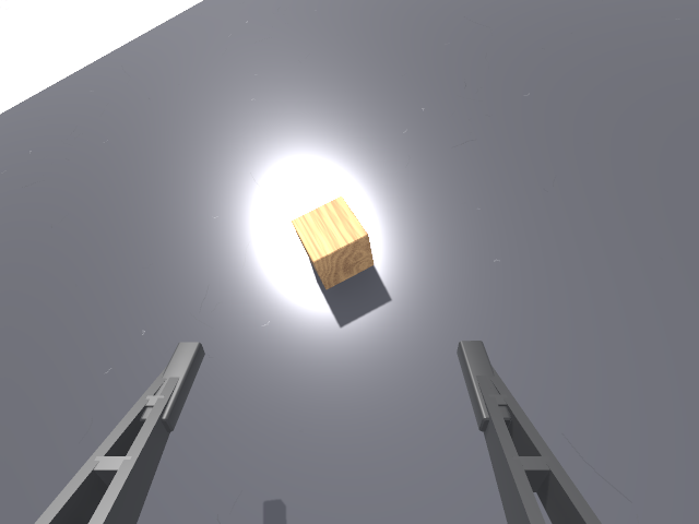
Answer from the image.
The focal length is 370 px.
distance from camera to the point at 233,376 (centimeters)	20
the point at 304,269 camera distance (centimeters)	22
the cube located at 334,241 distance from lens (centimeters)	19
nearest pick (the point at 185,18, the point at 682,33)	point at 682,33
